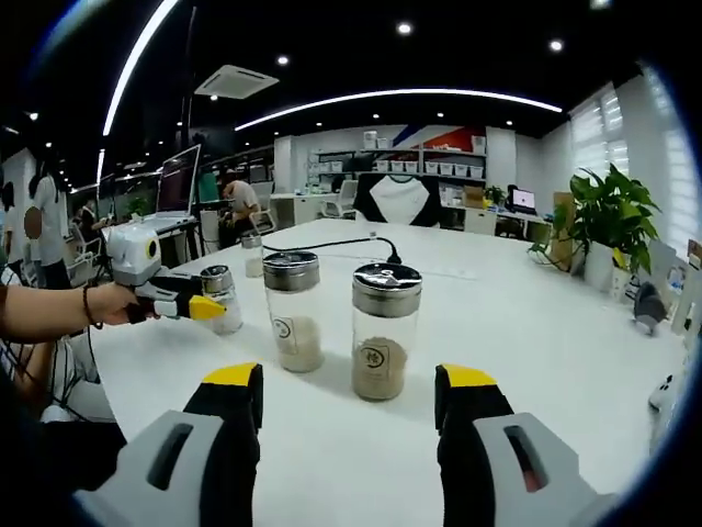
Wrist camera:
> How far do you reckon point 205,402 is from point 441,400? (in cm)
9.7 centimeters
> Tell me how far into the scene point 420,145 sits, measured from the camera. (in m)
4.469 meters
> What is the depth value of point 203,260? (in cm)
57.7 centimeters
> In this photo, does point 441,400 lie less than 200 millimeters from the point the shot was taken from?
Yep
